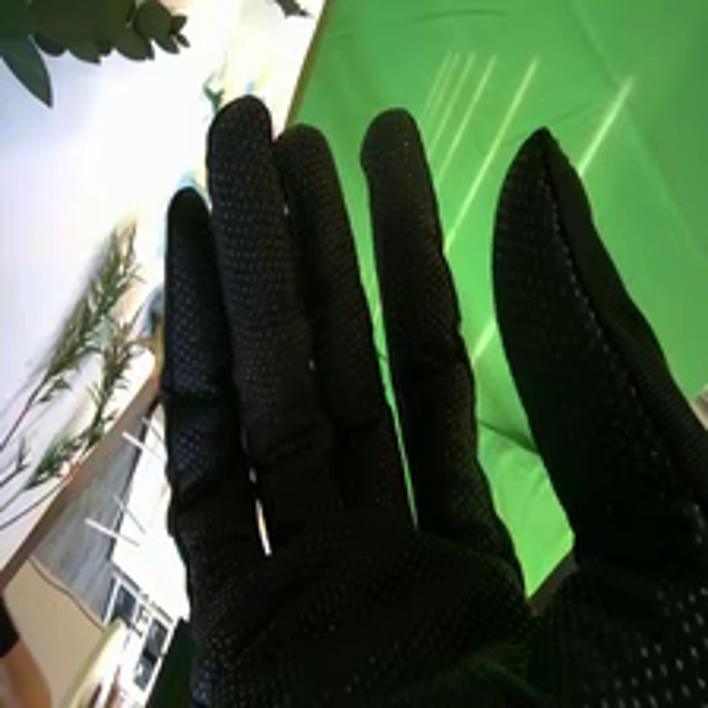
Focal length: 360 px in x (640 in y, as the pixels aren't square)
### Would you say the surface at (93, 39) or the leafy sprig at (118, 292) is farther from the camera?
The leafy sprig at (118, 292), by depth.

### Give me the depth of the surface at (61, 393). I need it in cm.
The surface at (61, 393) sits about 24.7 centimeters away.

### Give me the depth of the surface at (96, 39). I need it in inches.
Somewhere near 6.7 inches.

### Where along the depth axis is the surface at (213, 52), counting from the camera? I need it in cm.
The camera is 27.2 centimeters from the surface at (213, 52).

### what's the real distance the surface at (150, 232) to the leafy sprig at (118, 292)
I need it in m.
Around 0.035 meters.

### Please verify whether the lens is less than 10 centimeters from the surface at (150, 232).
no

